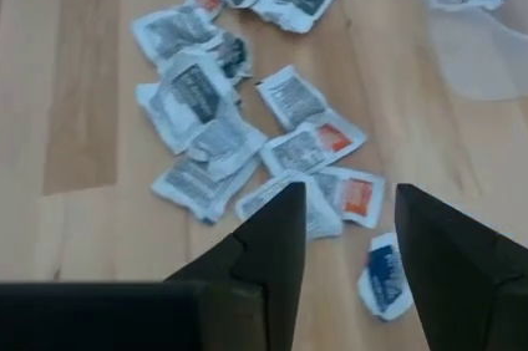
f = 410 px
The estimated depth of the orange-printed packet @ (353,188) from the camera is 24.0 cm.
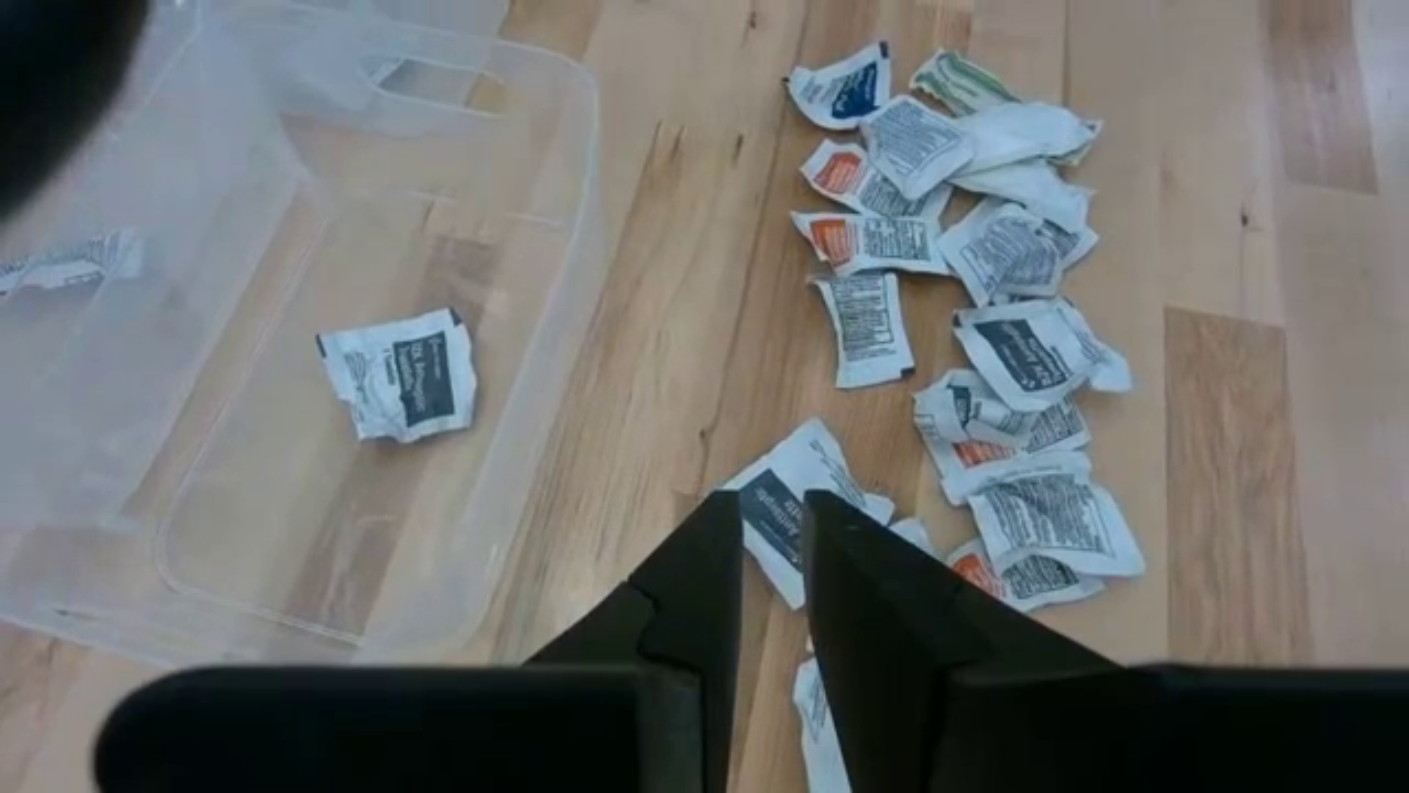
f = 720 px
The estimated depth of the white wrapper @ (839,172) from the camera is 30.2 cm.
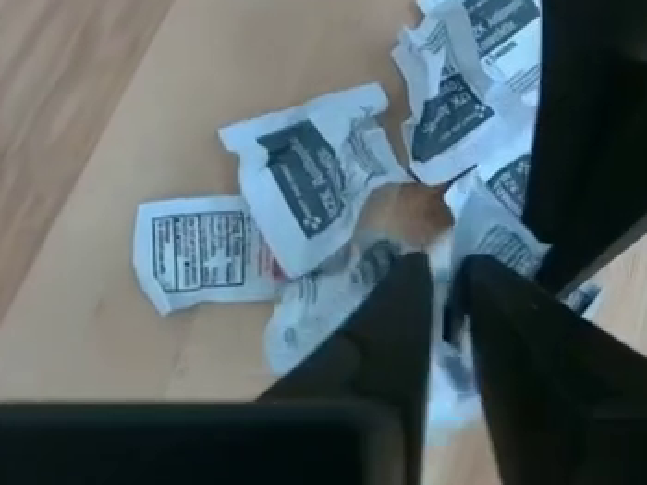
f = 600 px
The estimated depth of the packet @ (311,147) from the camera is 17.9 cm.
